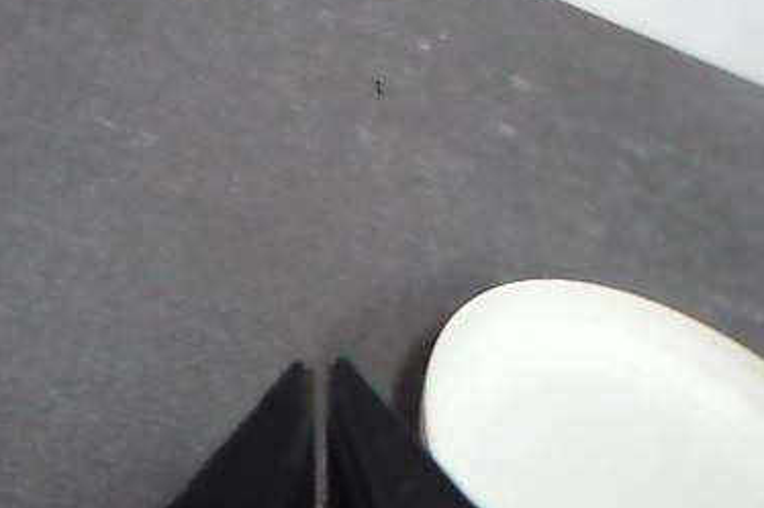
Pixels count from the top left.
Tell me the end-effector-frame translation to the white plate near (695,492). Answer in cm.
13 cm to the right, then 15 cm down, then 16 cm forward.
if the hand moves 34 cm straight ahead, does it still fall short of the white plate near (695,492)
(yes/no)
No.
